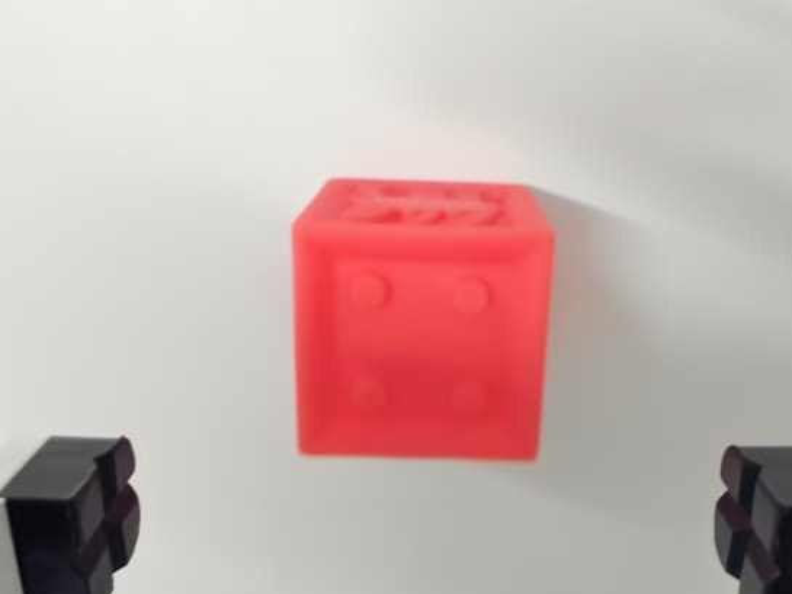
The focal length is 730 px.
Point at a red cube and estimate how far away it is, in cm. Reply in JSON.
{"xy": [422, 279], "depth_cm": 15.4}
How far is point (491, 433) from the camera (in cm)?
16.3
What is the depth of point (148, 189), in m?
0.20
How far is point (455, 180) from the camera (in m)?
0.20
